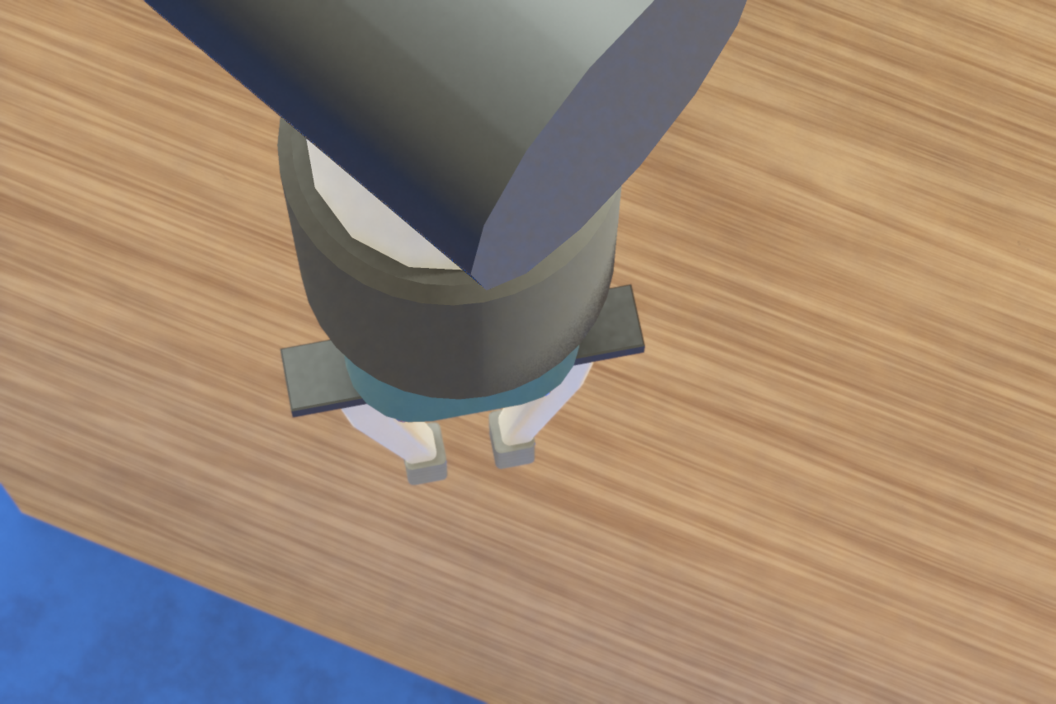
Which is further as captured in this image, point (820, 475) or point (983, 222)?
point (820, 475)

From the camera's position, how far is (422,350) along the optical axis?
0.580 m

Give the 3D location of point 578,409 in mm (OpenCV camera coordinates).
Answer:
(19, 21, 1048)

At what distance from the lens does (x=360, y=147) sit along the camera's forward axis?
47.5 centimetres

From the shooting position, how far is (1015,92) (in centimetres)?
65.6

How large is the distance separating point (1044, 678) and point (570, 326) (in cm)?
59.3

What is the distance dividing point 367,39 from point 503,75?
25mm

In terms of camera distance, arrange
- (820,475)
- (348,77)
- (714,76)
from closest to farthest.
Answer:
(348,77), (714,76), (820,475)

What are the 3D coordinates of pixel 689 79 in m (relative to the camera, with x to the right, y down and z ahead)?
(0.029, -0.049, 0.508)

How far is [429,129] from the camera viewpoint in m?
0.462

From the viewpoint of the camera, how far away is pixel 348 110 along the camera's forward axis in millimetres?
469

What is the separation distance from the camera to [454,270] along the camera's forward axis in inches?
21.72

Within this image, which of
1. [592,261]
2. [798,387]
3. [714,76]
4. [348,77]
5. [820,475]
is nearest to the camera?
[348,77]

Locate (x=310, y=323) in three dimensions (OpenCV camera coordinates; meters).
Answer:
(-0.084, -0.011, 1.086)

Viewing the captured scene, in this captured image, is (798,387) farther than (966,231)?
Yes

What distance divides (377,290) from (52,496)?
3.760 feet

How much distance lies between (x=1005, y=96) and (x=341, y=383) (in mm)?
172

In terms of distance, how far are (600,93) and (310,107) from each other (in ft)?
0.165

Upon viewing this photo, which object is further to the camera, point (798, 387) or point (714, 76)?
point (798, 387)

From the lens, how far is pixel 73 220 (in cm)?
108.6

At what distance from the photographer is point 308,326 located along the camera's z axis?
3.583 feet

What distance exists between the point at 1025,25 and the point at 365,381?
0.561 feet

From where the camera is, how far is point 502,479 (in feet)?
3.914
